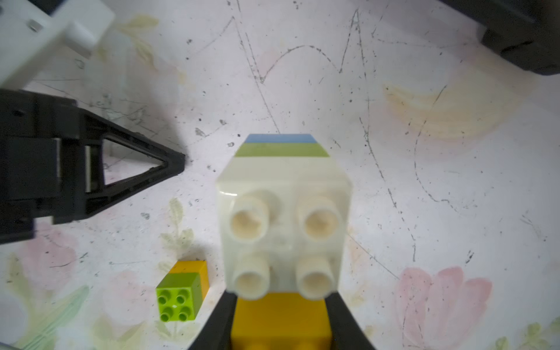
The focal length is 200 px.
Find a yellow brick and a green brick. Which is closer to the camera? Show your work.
Yellow brick: pixel (288, 331), depth ≈ 6.1 cm
Green brick: pixel (178, 289), depth ≈ 17.3 cm
Comparison: 6.1 < 17.3
Closer: yellow brick
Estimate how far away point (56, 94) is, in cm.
18.4
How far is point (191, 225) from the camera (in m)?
0.20
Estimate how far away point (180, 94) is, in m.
0.18
